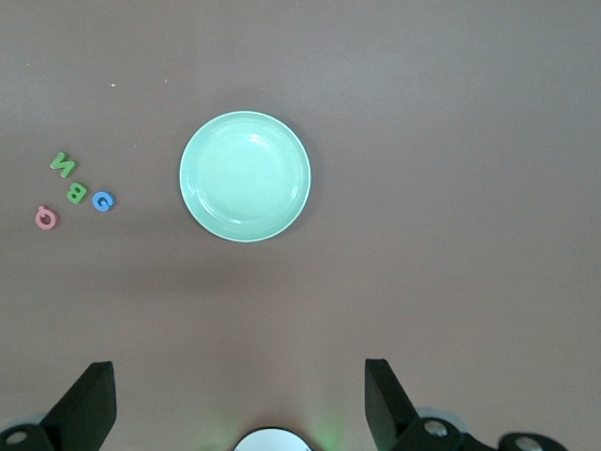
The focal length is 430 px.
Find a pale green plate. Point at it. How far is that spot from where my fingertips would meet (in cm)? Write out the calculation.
Where the fingertips would meet: pixel (239, 368), depth ~ 16.4 cm
Pale green plate: pixel (245, 176), depth ~ 66.2 cm
Forward = object depth - fingertip depth = 66.2 - 16.4 = 49.8 cm
Right of the fingertips ~ -2.5 cm
Down from the fingertips ~ -11.8 cm
Distance = sqrt(forward**2 + right**2 + down**2) = sqrt(49.8**2 + (-2.5)**2 + (-11.8)**2) = 51.2 cm
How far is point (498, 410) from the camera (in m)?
0.729
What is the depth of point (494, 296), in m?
0.690
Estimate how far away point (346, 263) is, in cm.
68.7
